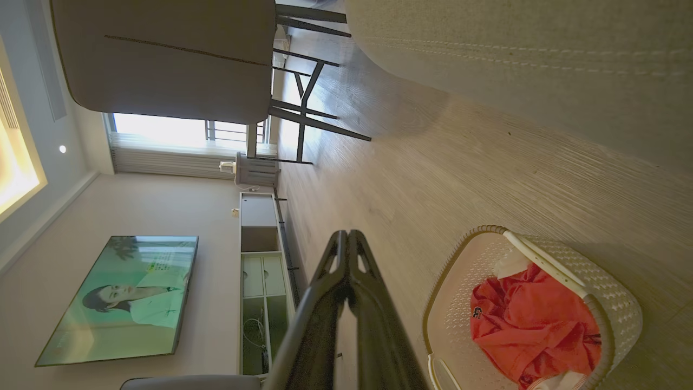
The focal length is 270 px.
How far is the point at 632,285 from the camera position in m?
0.336

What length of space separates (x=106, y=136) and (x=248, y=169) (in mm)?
1732

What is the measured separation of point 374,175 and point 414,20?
83.5 centimetres

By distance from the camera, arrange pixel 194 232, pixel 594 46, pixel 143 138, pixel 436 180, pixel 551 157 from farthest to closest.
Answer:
pixel 143 138
pixel 194 232
pixel 436 180
pixel 551 157
pixel 594 46

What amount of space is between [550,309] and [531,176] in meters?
0.227

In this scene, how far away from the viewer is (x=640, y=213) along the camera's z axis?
33.2 cm

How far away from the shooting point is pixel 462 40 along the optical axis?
19.4 centimetres

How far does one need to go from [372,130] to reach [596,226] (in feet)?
2.705

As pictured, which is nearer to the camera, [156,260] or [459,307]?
[459,307]

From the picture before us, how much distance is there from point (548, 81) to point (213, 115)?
0.907 metres

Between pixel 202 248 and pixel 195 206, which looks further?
pixel 195 206

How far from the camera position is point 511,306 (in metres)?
0.423

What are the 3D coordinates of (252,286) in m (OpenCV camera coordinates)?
(-0.656, 0.660, 1.887)

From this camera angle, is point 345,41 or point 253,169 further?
point 253,169

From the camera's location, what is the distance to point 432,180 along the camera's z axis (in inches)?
28.76

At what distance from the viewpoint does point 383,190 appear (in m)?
0.994

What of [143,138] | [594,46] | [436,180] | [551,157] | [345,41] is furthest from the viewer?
[143,138]

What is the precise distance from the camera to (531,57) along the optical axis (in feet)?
0.520

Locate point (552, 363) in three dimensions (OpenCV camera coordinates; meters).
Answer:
(0.287, 0.235, 0.359)

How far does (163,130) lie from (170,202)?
3.420 ft

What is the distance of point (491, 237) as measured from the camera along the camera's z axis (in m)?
0.408

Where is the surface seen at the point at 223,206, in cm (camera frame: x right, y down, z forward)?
(-151.3, 15.5, 332.4)

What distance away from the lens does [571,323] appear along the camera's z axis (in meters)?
0.334
